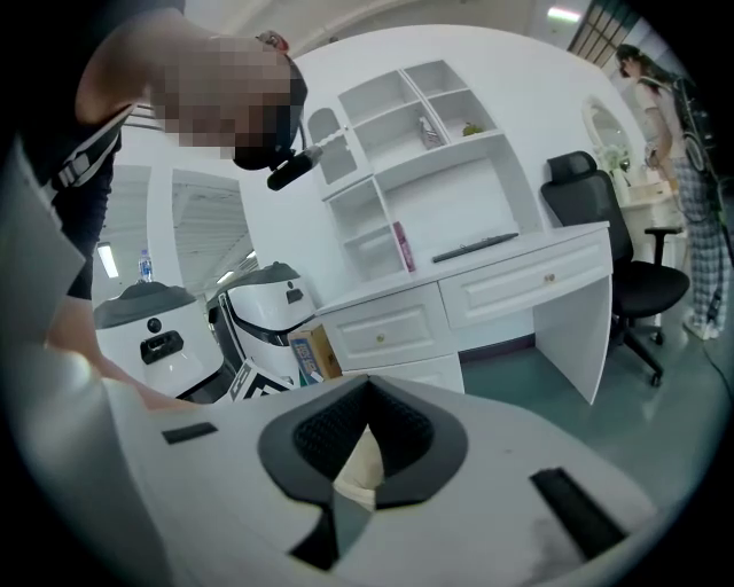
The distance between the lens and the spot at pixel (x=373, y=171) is 78.8 centimetres.
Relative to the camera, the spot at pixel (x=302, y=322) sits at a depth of 110.3 centimetres.
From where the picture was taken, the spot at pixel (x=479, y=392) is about 82.4 centimetres away.
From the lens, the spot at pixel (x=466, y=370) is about 105.7 centimetres away.
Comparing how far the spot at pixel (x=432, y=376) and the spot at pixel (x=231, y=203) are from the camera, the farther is the spot at pixel (x=231, y=203).
